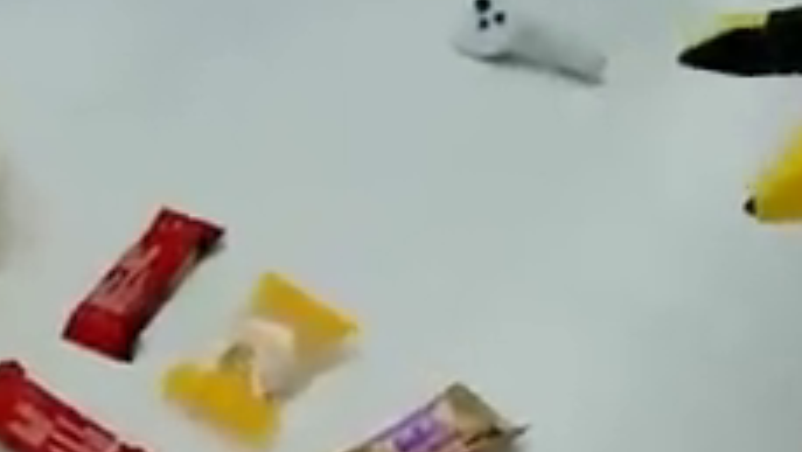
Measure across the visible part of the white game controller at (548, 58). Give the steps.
True span ≈ 12.7 cm
Endpoints: (461, 17), (597, 82)
Span in pixels = √((597 - 461)² + (82 - 17)²) = 151 px
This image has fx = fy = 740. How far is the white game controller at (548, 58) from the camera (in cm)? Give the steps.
Distance from the camera = focal length · true span / span in pixels = 740 · 12.7 / 151 = 62.2 cm
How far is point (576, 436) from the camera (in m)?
0.287
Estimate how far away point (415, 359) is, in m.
0.316
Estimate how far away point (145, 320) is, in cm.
31.4
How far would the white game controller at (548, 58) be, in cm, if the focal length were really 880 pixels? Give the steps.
Distance from the camera = focal length · true span / span in pixels = 880 · 12.7 / 151 = 74.0 cm
